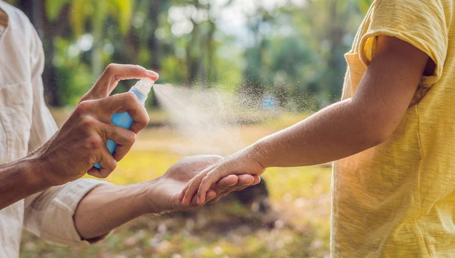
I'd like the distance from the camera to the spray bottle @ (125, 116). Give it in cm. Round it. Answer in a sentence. The depth of the spray bottle @ (125, 116) is 76 cm.
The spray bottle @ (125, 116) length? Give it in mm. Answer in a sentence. Along its longest axis, the spray bottle @ (125, 116) measures 128 mm.
